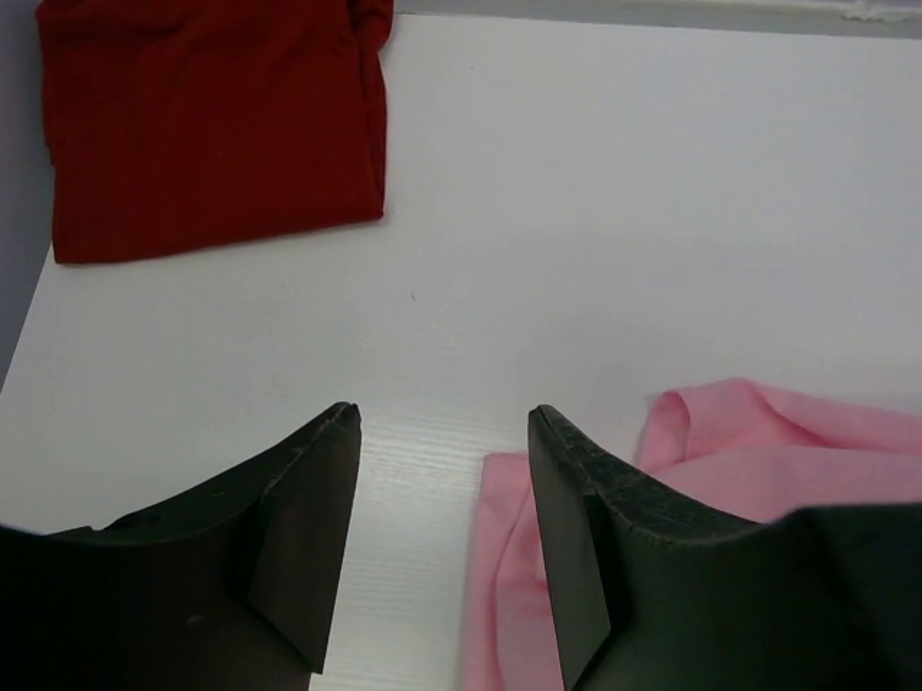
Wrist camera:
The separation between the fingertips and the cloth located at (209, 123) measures 0.362m.
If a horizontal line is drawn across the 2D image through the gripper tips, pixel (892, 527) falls below it.
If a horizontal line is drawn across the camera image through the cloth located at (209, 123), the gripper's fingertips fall below it.
